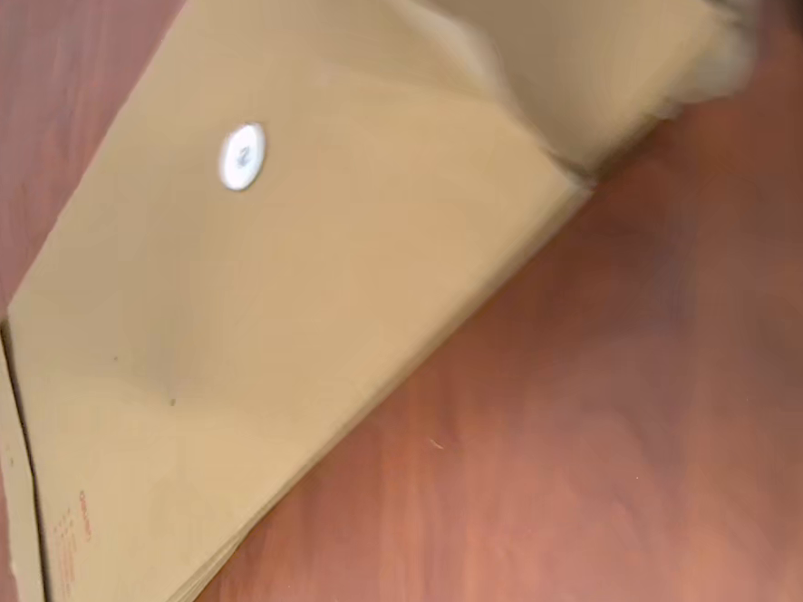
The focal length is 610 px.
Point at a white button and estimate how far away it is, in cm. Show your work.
Position in the image: (246, 143)
Edges: (239, 191), (244, 125)
Size in the image = sqrt((244 - 239)**2 + (191 - 125)**2) = 66 px
Real size ~ 2.5 cm
Depth = focal length * real size / size in the image = 610 * 2.5 / 66 = 23.1 cm
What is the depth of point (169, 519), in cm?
23.8
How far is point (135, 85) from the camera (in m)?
0.339
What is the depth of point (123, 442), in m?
0.267
